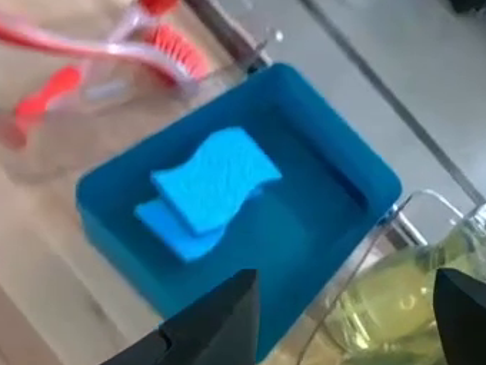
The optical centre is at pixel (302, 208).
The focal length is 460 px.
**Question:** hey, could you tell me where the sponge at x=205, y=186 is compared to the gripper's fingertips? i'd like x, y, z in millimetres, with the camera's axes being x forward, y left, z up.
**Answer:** [292, 102, 35]

